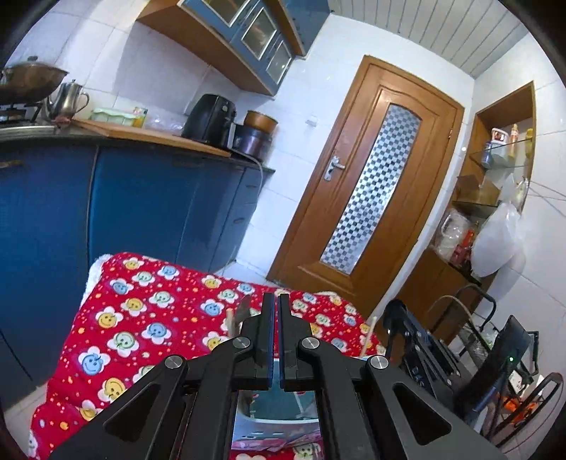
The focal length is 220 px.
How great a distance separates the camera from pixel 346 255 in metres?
1.511

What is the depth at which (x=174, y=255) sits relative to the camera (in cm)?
91.4

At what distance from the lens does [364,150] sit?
1.306 m

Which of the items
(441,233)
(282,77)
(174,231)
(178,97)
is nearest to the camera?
(174,231)

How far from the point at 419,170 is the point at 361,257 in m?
0.762

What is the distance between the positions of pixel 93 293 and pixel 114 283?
42mm

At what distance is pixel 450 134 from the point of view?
106.3 cm

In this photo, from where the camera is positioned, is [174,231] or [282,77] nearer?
[174,231]

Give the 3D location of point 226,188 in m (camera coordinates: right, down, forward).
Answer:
(-0.263, -0.274, 1.075)

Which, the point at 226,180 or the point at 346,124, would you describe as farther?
the point at 346,124

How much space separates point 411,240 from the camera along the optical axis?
133.4 cm

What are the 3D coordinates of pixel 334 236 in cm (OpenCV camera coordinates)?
(39.2, -4.2, 150.5)

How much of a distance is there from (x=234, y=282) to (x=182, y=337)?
0.193 m

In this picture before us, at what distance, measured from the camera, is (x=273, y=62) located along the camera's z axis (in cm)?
106.3

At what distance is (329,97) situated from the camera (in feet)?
4.180

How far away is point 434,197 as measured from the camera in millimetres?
1217

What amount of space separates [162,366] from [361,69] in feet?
5.965
